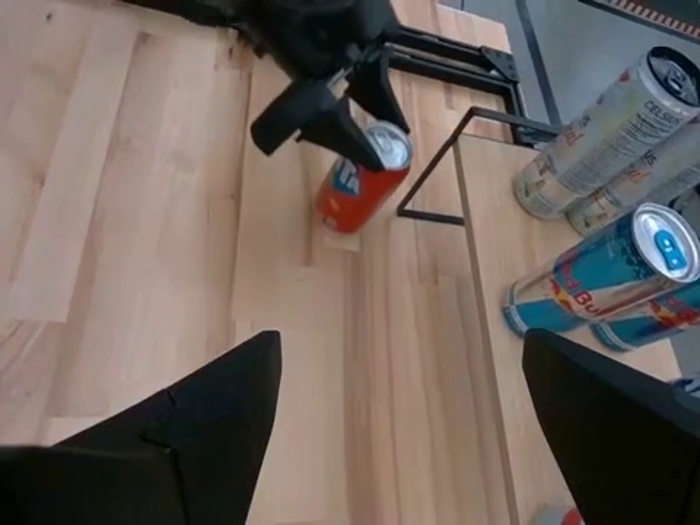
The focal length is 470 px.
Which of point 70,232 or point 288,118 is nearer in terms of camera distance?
point 288,118

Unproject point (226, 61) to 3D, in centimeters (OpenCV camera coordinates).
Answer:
(-15.4, -25.2, 59.7)

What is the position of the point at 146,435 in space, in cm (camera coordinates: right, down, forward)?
(-2.6, 2.2, 6.0)

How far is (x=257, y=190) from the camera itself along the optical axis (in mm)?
529

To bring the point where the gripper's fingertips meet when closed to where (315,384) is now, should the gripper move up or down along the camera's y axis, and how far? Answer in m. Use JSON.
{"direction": "down", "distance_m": 0.098}

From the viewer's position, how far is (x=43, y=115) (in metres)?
0.491

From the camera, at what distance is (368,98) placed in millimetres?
448

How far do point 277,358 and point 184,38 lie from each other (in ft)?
1.991

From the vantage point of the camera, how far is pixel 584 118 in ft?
1.191

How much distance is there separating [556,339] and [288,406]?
37.5cm

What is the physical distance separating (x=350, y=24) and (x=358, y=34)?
1.1 centimetres

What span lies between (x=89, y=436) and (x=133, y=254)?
17.06 inches

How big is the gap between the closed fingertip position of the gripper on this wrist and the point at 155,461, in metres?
0.065

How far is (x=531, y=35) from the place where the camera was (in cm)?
239.3

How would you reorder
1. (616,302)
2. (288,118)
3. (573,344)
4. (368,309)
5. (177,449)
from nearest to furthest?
(177,449) < (573,344) < (616,302) < (288,118) < (368,309)

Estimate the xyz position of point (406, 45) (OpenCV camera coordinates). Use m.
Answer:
(0.085, -0.324, 0.705)

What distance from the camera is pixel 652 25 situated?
2861 mm

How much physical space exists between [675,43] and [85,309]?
3.614 metres

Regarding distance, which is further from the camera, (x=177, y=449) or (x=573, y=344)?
(x=573, y=344)

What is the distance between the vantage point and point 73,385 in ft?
1.296

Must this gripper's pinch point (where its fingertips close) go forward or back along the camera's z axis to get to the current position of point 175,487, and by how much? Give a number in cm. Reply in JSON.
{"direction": "back", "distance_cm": 5.0}

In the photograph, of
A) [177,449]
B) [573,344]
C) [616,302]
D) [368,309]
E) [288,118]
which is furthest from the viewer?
[368,309]

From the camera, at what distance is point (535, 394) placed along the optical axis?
3.90 inches

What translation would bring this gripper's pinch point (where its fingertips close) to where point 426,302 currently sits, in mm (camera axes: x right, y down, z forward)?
(73, 26, 425)

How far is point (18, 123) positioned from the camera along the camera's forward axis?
18.85 inches

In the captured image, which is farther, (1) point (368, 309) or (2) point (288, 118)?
(1) point (368, 309)

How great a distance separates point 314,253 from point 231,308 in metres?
0.109
